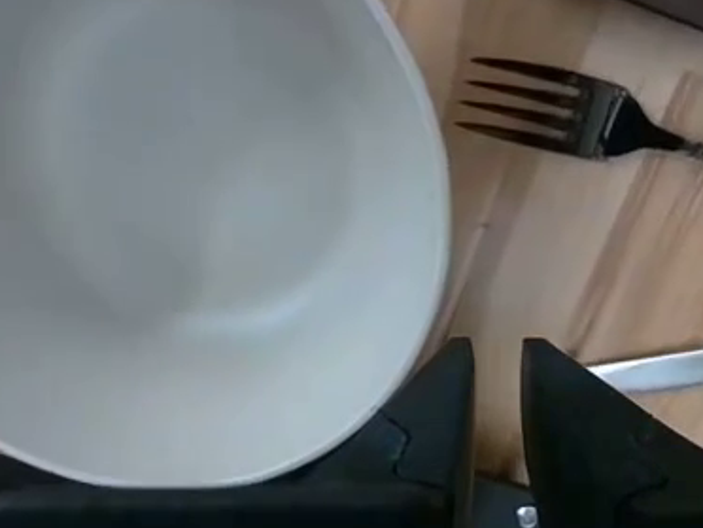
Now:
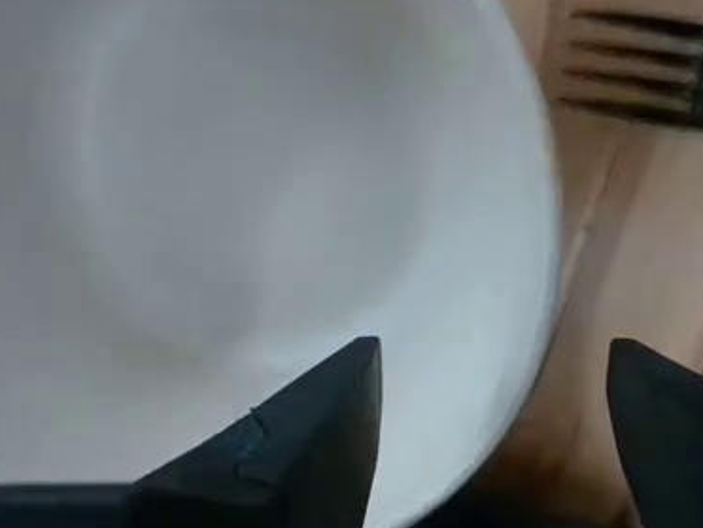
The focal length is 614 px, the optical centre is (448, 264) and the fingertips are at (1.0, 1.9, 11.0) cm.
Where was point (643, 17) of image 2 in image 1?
[530, 65]
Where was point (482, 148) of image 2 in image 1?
[397, 157]
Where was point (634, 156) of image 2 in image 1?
[520, 171]
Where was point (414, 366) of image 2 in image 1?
[338, 332]
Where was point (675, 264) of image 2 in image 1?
[552, 258]
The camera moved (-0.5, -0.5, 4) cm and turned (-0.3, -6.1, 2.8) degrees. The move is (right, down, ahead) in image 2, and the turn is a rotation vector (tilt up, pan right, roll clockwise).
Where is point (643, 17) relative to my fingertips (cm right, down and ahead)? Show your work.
Match in image 1: (530, 65)
Lens distortion: small
Corrected for the turn = (530, 65) rotated by (0.3, 6.1, -2.8) degrees = (588, 52)
Shift in x = 588 - 643 = -55 px
Pixels from centre = 588 - 448 = 140 px
Depth = (focal length * move right - pixels from centre * move ahead) / shift = (614 * (-0.5) - 140 * 4) / (-55) = (-307 - 560) / (-55) = -867 / (-55) = 15.8 cm
Right of the camera = (x - centre x) * depth / focal length = (643 - 448) * 15.8 / 614 = 5.0 cm
Down from the camera = (y - centre y) * depth / focal length = (17 - 264) * 15.8 / 614 = -6.4 cm
Offset = (right, down, depth) - fingertips = (5.0, -6.4, 15.8) - (1.0, 1.9, 11.0) = (4.0, -8.3, 4.8) cm
Between the fingers? no
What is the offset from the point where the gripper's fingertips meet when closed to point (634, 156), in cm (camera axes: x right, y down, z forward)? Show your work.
Match in image 1: (520, 171)
Lens distortion: small
Corrected for the turn = (520, 171) rotated by (0.3, 6.1, -2.8) degrees = (583, 161)
Shift in x = 583 - 634 = -51 px
Pixels from centre = 583 - 448 = 135 px
Depth = (focal length * move right - pixels from centre * move ahead) / shift = (614 * (-0.5) - 135 * 4) / (-51) = (-307 - 540) / (-51) = -847 / (-51) = 16.6 cm
Right of the camera = (x - centre x) * depth / focal length = (634 - 448) * 16.6 / 614 = 5.0 cm
Down from the camera = (y - centre y) * depth / focal length = (156 - 264) * 16.6 / 614 = -2.9 cm
Offset = (right, down, depth) - fingertips = (5.0, -2.9, 16.6) - (1.0, 1.9, 11.0) = (4.0, -4.8, 5.6) cm
Between the fingers? no
